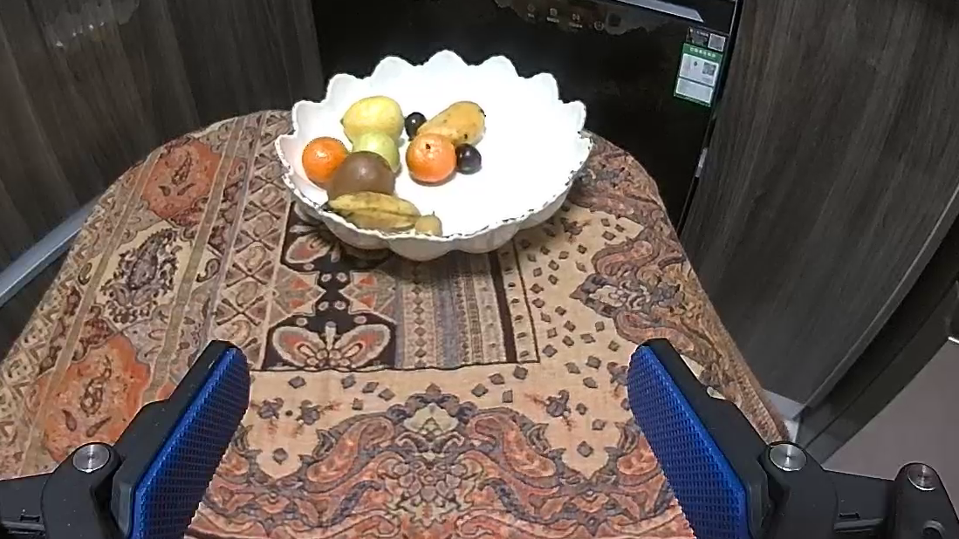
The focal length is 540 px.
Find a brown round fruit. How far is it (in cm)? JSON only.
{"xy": [364, 172], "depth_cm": 45.2}
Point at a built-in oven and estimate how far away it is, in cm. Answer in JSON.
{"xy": [626, 14], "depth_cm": 53.3}
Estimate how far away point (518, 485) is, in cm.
29.7
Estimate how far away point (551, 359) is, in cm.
36.9
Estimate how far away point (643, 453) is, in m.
0.303
